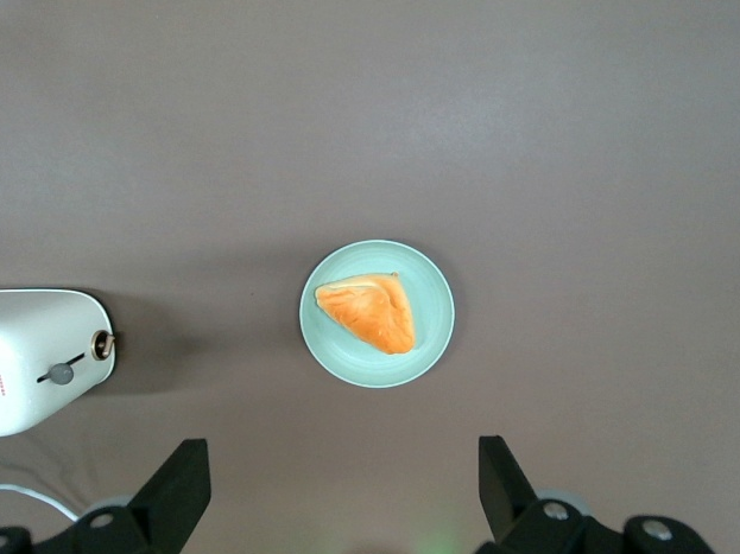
Looking through the camera, the surface at 383,112 is about 56 cm away.
The scene depth at the surface at 228,46 is 55 cm.
Of the surface at 494,135 and the surface at 172,413, the camera is farther from the surface at 172,413.
Measured from the camera, the surface at 671,350 is 62 cm away.
The camera sees the surface at 577,93 at a depth of 55 cm.
As far as I can tell, the surface at 652,352 is 62 cm from the camera.
The distance from the surface at 383,112 to the surface at 652,352 is 49 cm.
